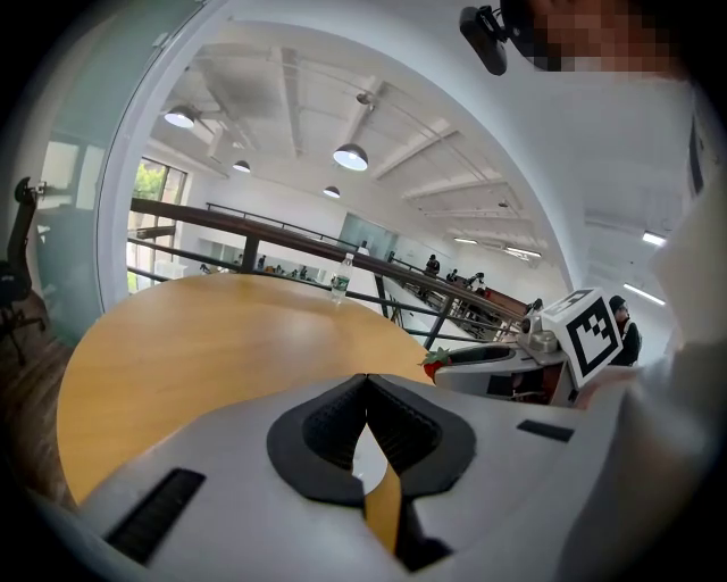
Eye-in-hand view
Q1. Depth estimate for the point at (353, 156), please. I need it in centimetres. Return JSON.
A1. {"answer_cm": 199.7}

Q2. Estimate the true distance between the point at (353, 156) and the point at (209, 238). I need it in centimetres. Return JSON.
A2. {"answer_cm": 557.1}

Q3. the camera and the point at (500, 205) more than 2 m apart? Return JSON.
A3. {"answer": true}

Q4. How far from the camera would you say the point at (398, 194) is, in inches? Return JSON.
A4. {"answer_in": 232.1}

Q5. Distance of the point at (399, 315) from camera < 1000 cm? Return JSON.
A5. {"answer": true}

